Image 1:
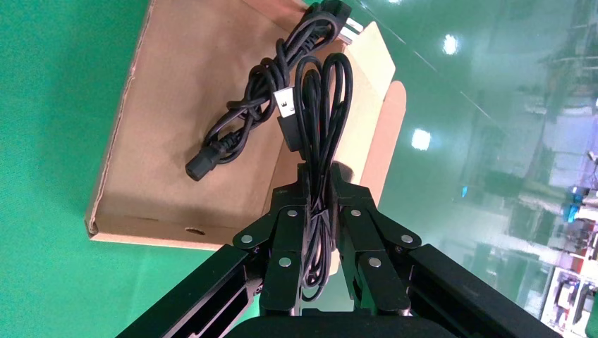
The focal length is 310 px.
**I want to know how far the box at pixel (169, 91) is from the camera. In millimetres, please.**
282 mm

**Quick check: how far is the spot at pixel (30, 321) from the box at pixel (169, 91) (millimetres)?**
218 mm

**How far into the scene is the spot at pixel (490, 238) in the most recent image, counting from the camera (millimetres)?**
890 mm

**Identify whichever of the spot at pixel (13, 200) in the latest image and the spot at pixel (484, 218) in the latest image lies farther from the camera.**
the spot at pixel (484, 218) in the latest image

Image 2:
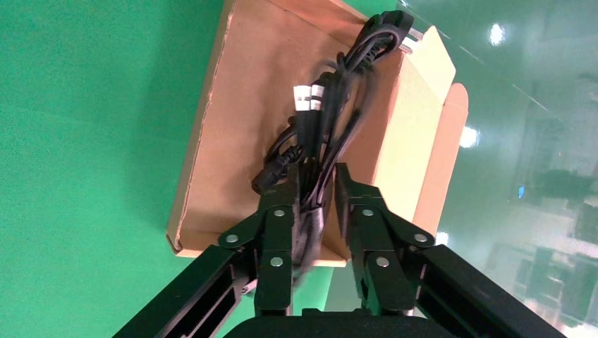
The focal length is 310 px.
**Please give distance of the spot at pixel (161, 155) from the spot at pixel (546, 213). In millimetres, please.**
853 mm

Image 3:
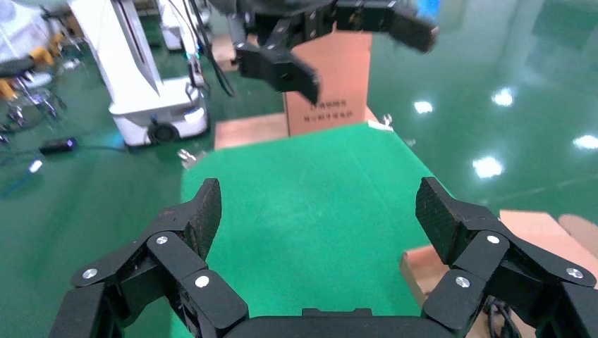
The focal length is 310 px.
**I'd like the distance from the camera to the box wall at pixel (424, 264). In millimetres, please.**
550 mm

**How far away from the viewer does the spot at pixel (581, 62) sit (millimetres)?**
2372 mm

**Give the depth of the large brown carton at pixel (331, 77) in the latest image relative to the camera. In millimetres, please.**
1437 mm

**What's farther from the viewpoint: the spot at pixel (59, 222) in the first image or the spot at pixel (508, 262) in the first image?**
the spot at pixel (508, 262) in the first image

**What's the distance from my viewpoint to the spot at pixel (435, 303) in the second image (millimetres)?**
89 mm

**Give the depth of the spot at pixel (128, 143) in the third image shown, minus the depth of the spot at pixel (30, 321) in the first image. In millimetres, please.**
1857 mm

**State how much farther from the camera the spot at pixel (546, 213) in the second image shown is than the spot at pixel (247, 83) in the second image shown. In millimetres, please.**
432 mm

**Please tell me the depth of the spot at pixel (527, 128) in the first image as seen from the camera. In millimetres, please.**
942 mm

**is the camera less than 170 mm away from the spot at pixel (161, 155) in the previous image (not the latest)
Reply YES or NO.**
NO

